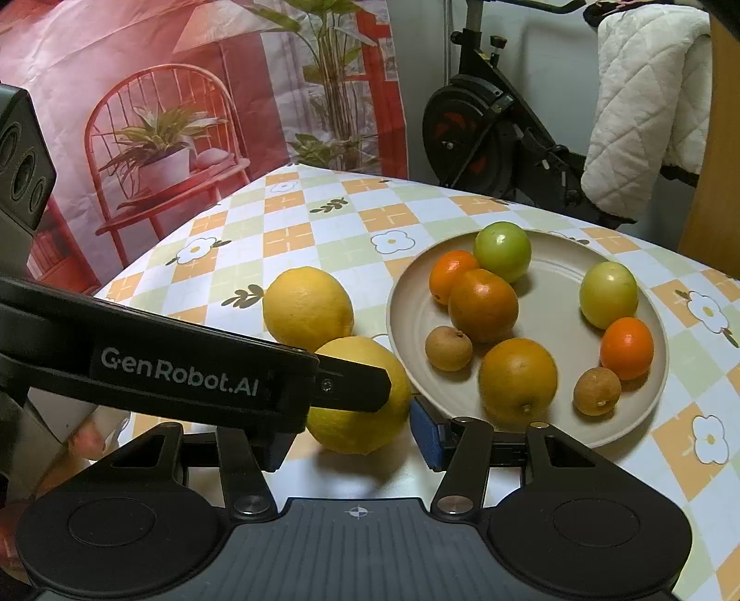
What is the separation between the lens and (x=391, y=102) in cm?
89.5

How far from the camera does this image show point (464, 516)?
54mm

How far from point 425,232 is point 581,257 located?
15.3 cm

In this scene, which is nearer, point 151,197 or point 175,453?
point 175,453

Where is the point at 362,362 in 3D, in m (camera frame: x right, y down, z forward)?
(0.003, 0.017, 0.149)

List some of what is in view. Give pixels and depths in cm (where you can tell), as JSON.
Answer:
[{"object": "white quilted blanket", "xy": [648, 107]}, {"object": "plate", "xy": [407, 319], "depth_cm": 22.8}, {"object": "desk", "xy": [324, 222], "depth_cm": 37.4}, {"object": "black exercise bike", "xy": [481, 134], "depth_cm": 95.8}, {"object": "red printed backdrop", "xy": [185, 116], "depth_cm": 67.4}]

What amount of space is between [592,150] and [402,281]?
2.060 feet

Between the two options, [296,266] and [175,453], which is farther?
[296,266]

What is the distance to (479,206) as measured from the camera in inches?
14.07

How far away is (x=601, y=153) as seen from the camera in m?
0.492

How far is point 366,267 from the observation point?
30.0 centimetres

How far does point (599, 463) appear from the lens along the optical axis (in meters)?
0.059

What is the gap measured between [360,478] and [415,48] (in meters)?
1.533

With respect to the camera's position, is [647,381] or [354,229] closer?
[647,381]

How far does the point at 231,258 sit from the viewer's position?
1.152 feet

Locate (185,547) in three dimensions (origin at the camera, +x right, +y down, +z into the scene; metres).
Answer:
(-0.027, 0.036, 0.042)

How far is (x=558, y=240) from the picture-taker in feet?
0.806

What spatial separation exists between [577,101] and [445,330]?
3.958 ft
